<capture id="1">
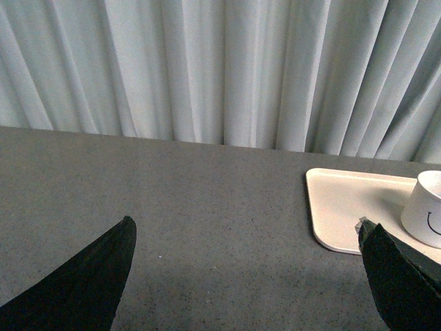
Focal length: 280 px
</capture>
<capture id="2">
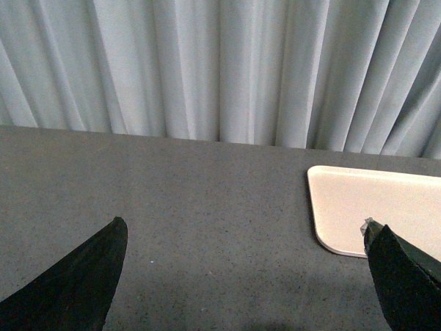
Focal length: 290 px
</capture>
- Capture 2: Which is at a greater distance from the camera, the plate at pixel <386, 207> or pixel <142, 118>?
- Pixel <142, 118>.
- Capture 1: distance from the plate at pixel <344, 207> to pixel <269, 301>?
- 9.8 inches.
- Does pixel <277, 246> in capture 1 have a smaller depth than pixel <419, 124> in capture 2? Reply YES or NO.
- YES.
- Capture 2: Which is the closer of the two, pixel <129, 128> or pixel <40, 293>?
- Pixel <40, 293>.
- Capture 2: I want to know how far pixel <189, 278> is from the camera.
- 14.4 inches.
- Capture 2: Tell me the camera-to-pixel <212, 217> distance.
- 18.4 inches.
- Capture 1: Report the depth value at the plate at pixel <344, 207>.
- 19.5 inches.
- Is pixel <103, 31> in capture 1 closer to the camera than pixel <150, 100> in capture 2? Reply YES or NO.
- YES.
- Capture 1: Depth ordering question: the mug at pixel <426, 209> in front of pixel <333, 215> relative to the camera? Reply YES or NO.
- YES.
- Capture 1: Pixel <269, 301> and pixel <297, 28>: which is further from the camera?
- Pixel <297, 28>.
